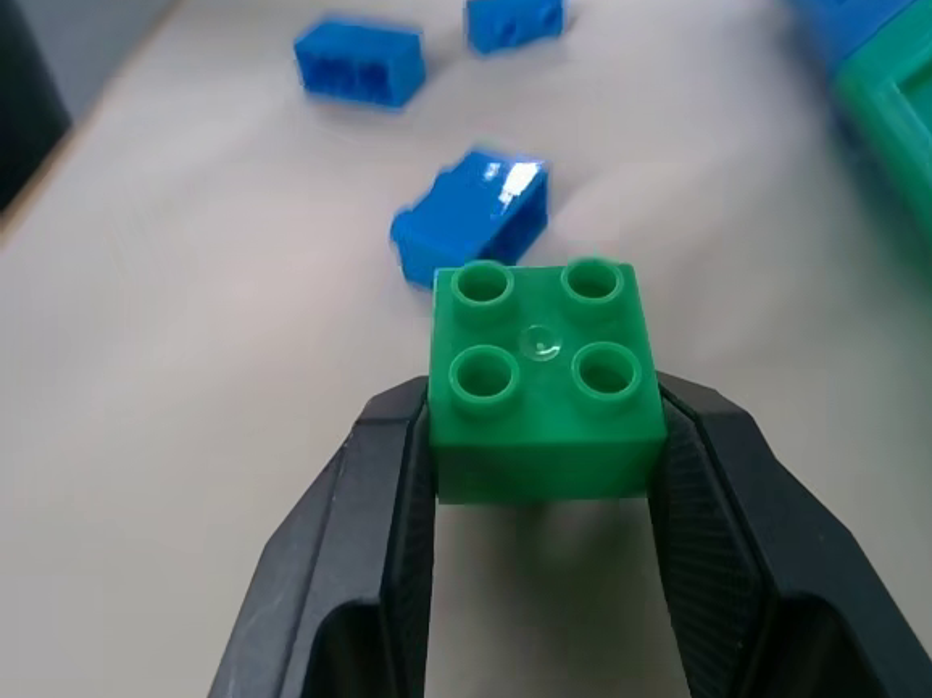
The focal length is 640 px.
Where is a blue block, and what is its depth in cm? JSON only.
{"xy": [486, 205], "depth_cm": 13.6}
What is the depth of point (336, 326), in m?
0.138
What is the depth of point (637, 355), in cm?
8.7
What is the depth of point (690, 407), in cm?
7.8
